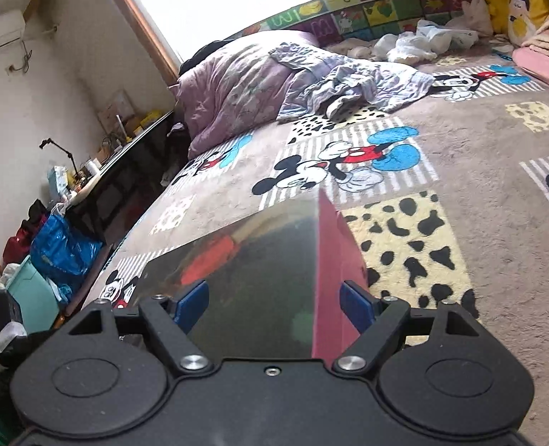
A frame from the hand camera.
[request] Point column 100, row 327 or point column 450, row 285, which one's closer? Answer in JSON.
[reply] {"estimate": "point column 100, row 327"}
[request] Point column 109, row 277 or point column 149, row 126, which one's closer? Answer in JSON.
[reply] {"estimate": "point column 109, row 277"}
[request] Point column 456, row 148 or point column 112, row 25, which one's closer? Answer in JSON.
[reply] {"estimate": "point column 456, row 148"}
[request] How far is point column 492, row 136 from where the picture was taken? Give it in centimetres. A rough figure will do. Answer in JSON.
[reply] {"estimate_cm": 35}
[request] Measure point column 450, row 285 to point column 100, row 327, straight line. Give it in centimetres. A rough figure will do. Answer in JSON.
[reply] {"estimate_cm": 31}
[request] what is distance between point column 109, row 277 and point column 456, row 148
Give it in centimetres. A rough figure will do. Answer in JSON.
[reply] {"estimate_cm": 91}
